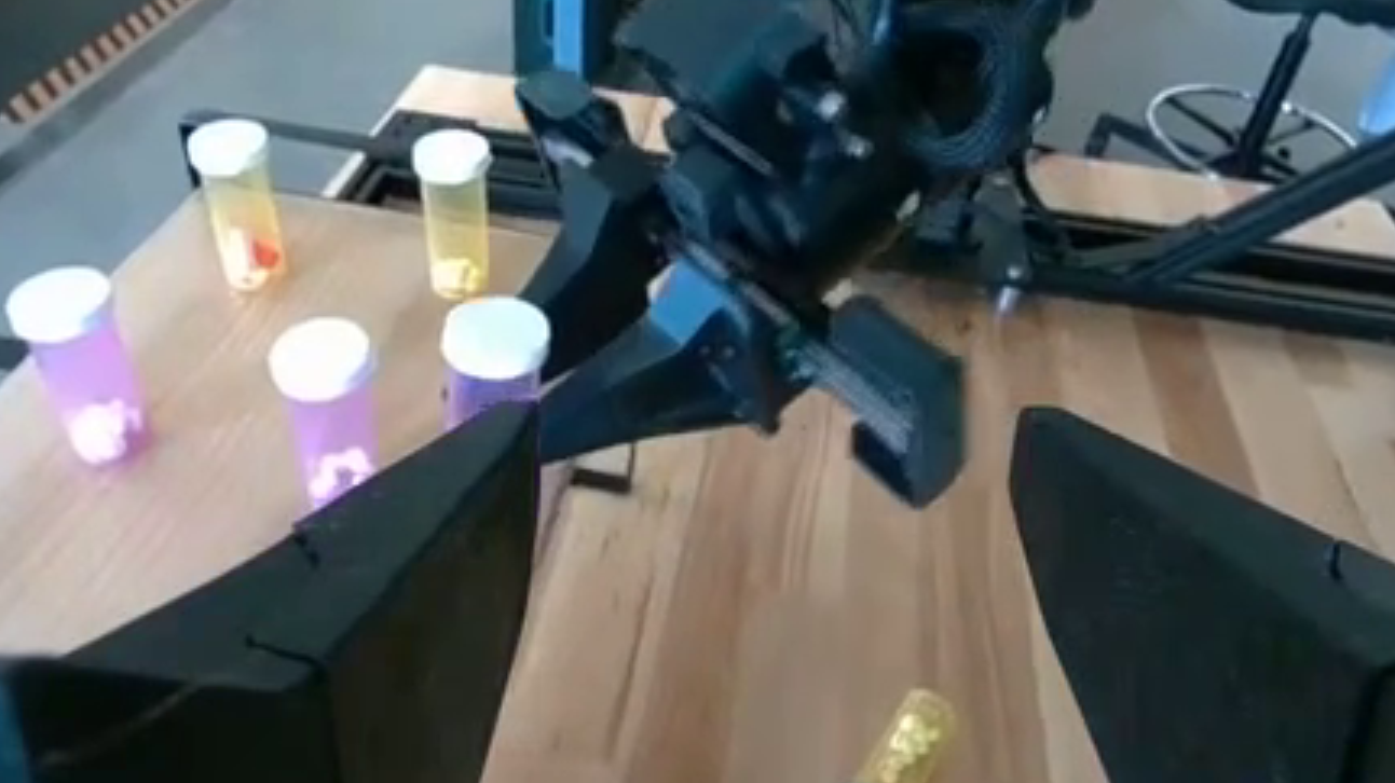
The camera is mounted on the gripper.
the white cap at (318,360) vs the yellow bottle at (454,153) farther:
the yellow bottle
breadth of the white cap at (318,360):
2.7 centimeters
